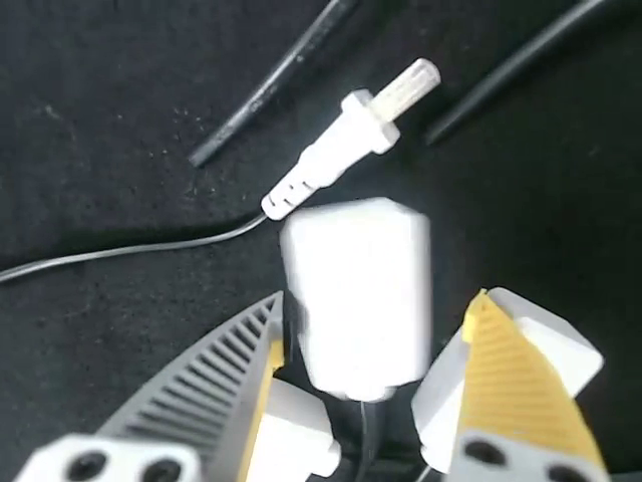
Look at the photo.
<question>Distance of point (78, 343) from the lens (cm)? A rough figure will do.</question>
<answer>roughly 13 centimetres</answer>
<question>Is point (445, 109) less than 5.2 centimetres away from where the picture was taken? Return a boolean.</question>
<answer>false</answer>
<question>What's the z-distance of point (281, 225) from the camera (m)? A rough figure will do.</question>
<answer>roughly 0.12 metres</answer>
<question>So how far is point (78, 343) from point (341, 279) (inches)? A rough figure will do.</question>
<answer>roughly 3 inches</answer>
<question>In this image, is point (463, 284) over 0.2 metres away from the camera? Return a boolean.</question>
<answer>false</answer>
